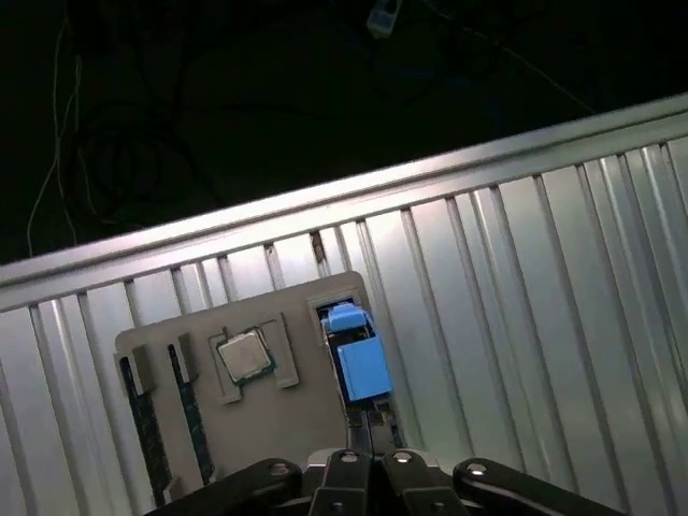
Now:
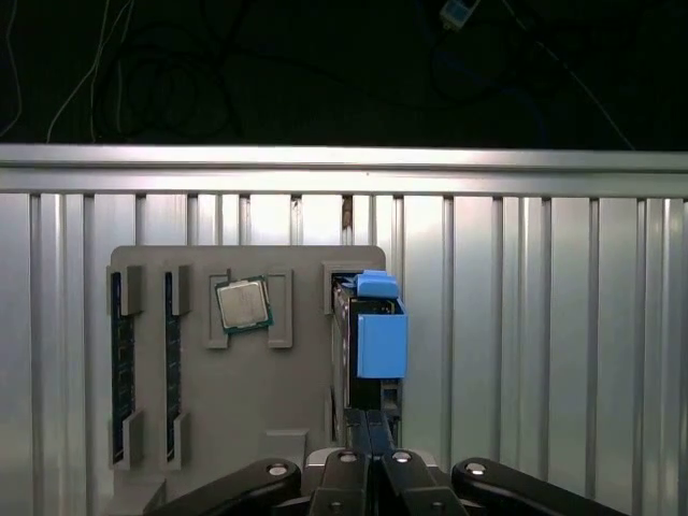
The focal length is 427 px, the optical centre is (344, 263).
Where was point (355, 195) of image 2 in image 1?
[320, 229]
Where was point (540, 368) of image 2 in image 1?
[530, 341]
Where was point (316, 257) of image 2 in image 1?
[300, 296]
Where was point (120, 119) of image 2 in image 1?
[93, 203]
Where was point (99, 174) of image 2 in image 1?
[86, 272]
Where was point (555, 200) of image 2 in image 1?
[502, 186]
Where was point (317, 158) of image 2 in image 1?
[278, 206]
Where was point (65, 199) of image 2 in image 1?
[61, 302]
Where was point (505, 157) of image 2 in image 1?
[447, 160]
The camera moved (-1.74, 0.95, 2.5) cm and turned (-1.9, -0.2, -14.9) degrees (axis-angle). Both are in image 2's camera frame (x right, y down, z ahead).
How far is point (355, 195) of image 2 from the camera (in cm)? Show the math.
Same point in image 1: (320, 229)
Lens distortion: small
With the camera's turn undone = (320, 229) rotated by (1.9, 0.2, 14.9) degrees = (333, 210)
Parallax in x = 333 - 355 = -22 px
Pixels from centre = 333 - 344 = -11 px
Depth = (focal length * move right - pixels from centre * move ahead) / parallax = (427 * (-1.74) - (-11) * 2.5) / (-22) = (-742.98 - (-27.5)) / (-22) = -715.48 / (-22) = 32.5 cm
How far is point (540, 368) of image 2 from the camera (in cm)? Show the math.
Same point in image 1: (530, 341)
Lens distortion: small
With the camera's turn undone = (530, 341) rotated by (1.9, 0.2, 14.9) degrees = (506, 372)
Parallax in x = 506 - 540 = -34 px
Pixels from centre = 506 - 344 = 162 px
Depth = (focal length * move right - pixels from centre * move ahead) / parallax = (427 * (-1.74) - 162 * 2.5) / (-34) = (-742.98 - 405) / (-34) = -1147.98 / (-34) = 33.8 cm
